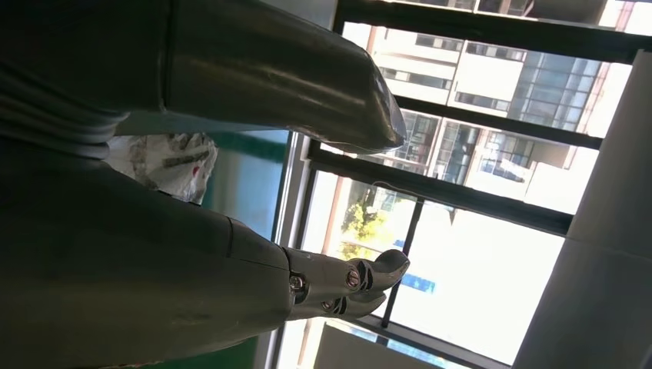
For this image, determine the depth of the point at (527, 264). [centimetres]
Somewhere near 199 centimeters.
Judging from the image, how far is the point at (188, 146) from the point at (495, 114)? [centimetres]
Roughly 193 centimeters.
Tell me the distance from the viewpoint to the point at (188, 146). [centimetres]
The depth is 47 centimeters.
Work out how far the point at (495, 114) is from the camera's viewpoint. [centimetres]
Roughly 194 centimeters from the viewpoint.
